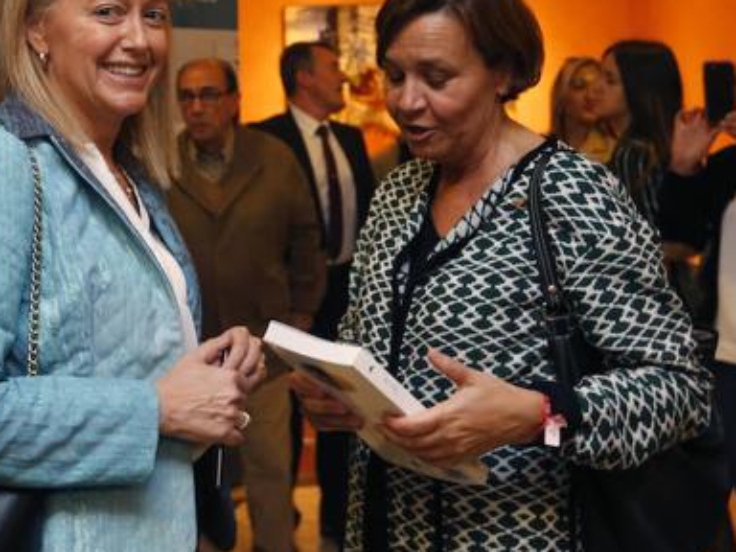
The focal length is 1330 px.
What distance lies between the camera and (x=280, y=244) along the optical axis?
4.89 m

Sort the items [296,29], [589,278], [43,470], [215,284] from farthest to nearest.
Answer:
1. [296,29]
2. [215,284]
3. [589,278]
4. [43,470]

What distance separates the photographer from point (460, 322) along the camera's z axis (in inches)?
72.9

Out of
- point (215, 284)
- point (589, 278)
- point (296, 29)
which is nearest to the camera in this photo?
point (589, 278)

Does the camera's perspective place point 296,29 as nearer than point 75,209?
No

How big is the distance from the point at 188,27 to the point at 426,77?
3565 millimetres

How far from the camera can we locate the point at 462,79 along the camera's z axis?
190cm

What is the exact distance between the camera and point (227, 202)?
4.77 m

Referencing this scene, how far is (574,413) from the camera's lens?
1762 mm

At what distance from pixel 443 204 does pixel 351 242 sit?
145 inches

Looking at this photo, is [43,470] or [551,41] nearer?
[43,470]

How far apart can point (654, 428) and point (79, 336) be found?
79cm

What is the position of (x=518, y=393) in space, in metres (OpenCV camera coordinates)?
(0.19, 0.15, 1.73)

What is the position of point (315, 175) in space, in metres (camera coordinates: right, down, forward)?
(-0.23, -0.43, 5.72)

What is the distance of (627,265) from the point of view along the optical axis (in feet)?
6.00

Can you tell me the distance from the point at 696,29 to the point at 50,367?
9032 mm

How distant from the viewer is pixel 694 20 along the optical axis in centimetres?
993

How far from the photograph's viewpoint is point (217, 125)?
16.0 feet

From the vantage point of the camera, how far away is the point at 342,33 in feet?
34.9

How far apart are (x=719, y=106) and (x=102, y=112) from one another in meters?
2.26

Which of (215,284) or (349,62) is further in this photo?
(349,62)

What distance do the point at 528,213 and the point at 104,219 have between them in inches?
23.5

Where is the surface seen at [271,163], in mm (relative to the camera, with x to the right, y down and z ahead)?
(-357, -414, 4904)
